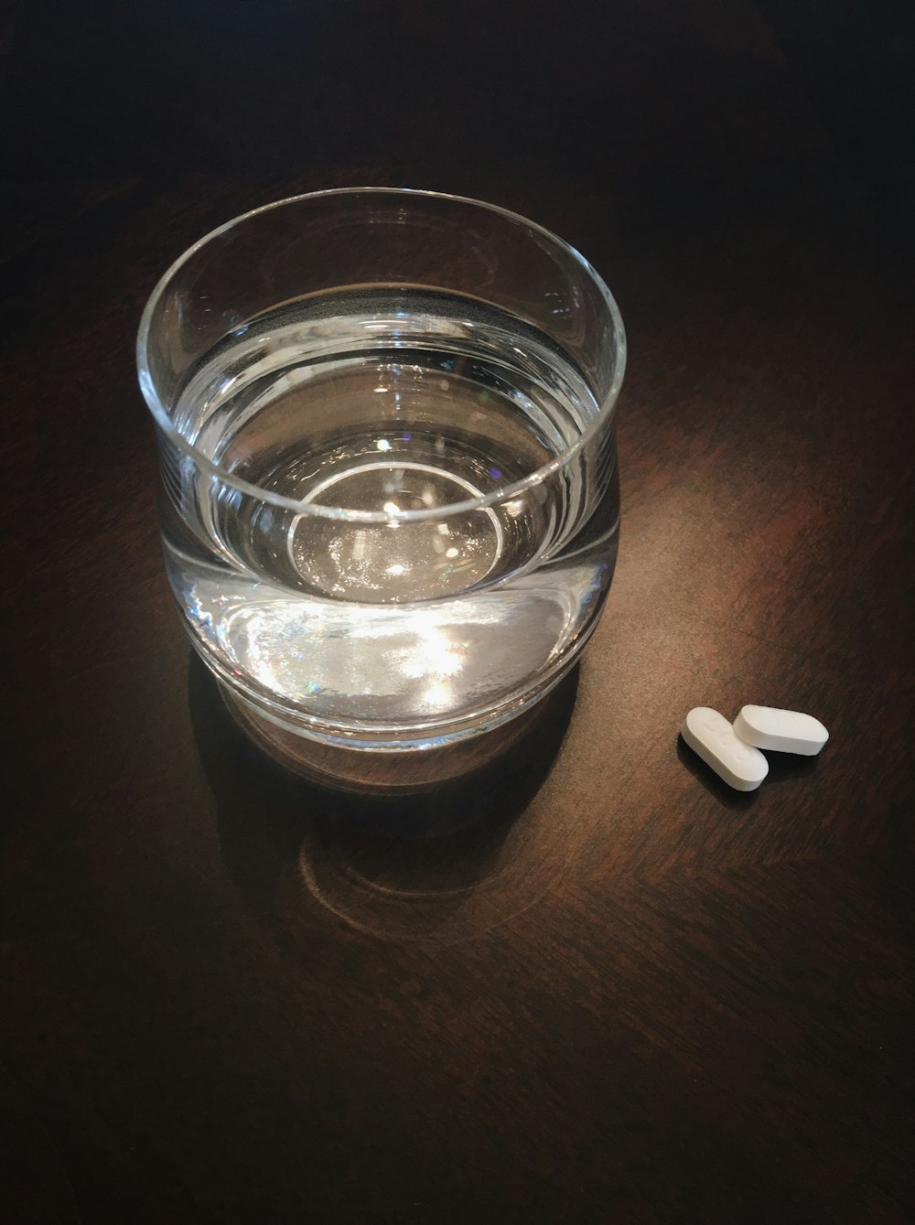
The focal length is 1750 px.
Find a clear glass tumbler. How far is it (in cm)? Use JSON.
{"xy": [387, 462], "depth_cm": 33.8}
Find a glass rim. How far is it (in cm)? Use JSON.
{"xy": [342, 510], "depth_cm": 27.1}
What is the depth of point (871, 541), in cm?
34.3
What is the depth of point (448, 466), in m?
0.339
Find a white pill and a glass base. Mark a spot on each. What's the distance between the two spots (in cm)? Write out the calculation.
White pill: pixel (780, 730), depth ≈ 30.6 cm
Glass base: pixel (383, 754), depth ≈ 30.5 cm
Offset in the image plane ≈ 6.9 cm
Depth offset = 30.6 - 30.5 = 0.1 cm
Distance = sqrt(offset in the image plane^2 + depth offset^2) = sqrt(6.9^2 + 0.1^2) = 6.9 cm
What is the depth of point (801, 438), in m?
0.360
